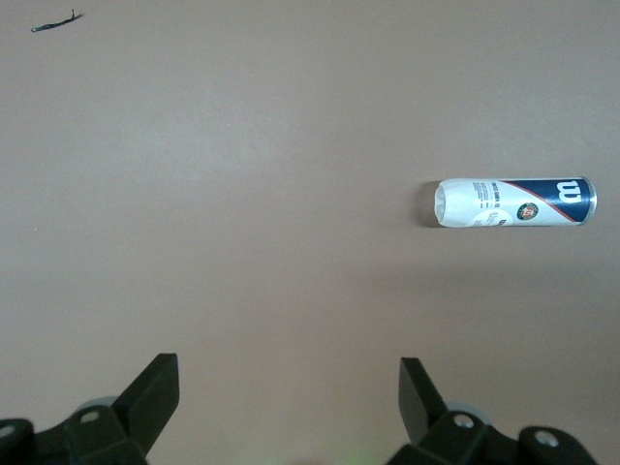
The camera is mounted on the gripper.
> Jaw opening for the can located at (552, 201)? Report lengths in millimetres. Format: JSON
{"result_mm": 67}
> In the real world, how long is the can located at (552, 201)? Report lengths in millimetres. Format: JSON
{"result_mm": 225}
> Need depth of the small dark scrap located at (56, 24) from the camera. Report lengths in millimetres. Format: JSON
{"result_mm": 595}
